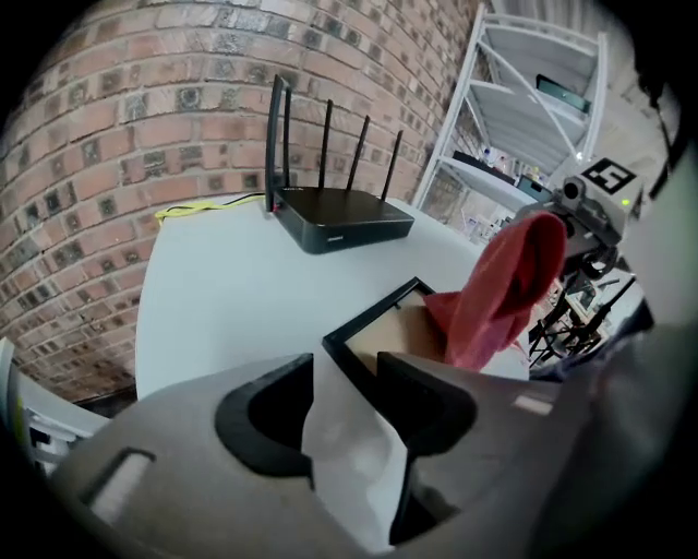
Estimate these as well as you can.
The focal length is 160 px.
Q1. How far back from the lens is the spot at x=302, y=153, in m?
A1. Looks like 0.360 m.

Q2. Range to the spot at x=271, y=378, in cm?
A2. About 6.0 cm.

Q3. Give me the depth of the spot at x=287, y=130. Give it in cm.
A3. Looks like 23.0 cm.

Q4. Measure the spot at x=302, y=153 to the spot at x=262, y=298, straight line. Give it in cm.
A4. Somewhere around 40.0 cm.

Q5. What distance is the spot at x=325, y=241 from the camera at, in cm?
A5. Depth: 20.7 cm.

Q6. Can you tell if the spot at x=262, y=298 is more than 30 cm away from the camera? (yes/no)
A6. No.

